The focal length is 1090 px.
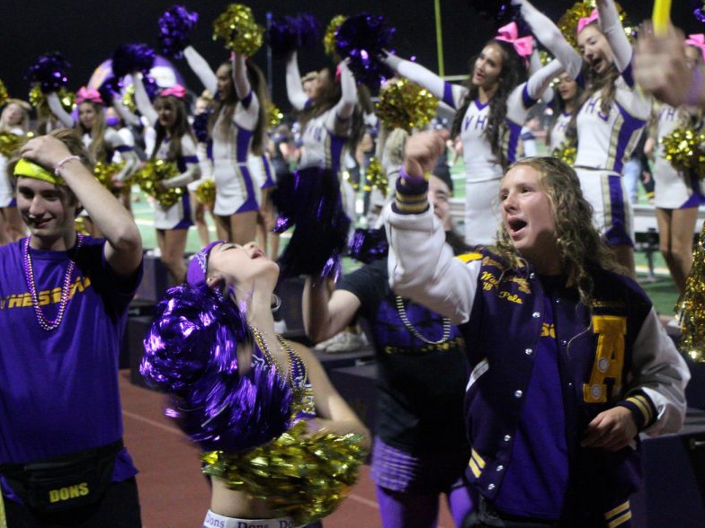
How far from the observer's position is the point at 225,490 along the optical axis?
2.36m

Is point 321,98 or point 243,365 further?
point 321,98

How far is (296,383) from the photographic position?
7.54ft

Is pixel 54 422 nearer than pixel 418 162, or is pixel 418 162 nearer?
pixel 418 162

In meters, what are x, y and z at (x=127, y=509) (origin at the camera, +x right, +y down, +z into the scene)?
(-0.56, 0.61, 2.72)

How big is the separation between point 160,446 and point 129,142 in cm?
696

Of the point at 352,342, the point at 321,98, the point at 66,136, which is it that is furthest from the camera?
the point at 321,98

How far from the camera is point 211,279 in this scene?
2340 millimetres

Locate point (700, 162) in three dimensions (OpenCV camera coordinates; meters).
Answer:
(1.96, -0.57, 6.16)

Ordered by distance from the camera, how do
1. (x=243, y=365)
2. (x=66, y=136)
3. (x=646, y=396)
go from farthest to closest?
(x=66, y=136) → (x=646, y=396) → (x=243, y=365)

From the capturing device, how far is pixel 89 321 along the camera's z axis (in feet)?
8.86

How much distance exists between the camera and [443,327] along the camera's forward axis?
3185 mm

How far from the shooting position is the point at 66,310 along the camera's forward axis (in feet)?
8.78

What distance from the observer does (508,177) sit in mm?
2496

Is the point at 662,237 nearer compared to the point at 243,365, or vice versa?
the point at 243,365

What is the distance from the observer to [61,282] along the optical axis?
2699 millimetres

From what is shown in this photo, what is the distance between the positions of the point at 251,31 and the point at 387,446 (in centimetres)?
527

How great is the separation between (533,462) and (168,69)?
1337 centimetres

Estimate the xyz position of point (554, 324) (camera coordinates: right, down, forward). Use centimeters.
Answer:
(44, 13, 237)

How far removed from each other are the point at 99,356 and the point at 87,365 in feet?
0.14

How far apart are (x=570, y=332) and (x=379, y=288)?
37.2 inches

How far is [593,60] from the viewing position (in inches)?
213

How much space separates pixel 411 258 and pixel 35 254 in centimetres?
105
